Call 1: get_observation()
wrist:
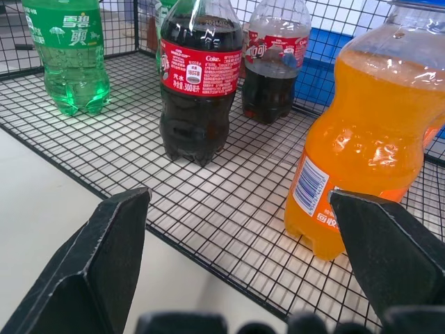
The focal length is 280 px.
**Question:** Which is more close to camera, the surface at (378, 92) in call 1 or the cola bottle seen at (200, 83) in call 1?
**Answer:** the surface at (378, 92) in call 1

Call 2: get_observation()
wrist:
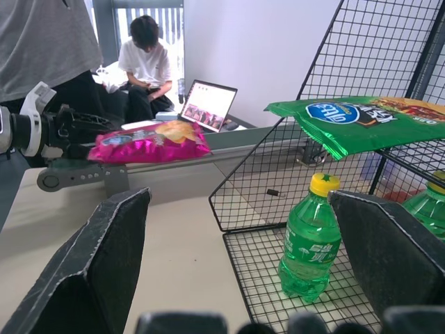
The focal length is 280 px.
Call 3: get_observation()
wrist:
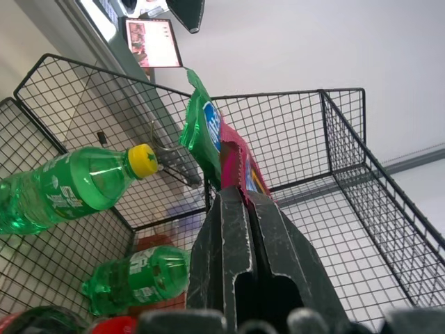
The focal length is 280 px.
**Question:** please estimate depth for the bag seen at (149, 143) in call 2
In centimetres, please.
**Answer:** 45.9 centimetres

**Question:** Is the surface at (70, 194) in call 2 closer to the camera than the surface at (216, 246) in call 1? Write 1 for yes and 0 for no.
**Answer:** 0

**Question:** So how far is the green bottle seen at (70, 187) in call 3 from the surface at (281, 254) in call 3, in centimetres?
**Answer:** 22.0 centimetres

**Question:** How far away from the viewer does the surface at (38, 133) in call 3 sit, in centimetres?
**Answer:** 33.9 centimetres

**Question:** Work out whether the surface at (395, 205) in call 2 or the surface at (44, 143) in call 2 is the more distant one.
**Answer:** the surface at (44, 143) in call 2

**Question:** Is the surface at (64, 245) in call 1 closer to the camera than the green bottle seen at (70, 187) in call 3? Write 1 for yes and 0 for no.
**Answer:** 1

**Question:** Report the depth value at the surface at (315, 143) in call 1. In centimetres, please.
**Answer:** 16.1 centimetres

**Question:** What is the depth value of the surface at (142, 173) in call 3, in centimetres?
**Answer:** 24.6 centimetres

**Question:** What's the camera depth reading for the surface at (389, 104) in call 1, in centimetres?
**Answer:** 13.0 centimetres

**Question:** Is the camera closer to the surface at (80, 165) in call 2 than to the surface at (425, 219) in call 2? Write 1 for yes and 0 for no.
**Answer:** 0

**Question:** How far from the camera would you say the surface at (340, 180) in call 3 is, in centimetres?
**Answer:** 34.9 centimetres

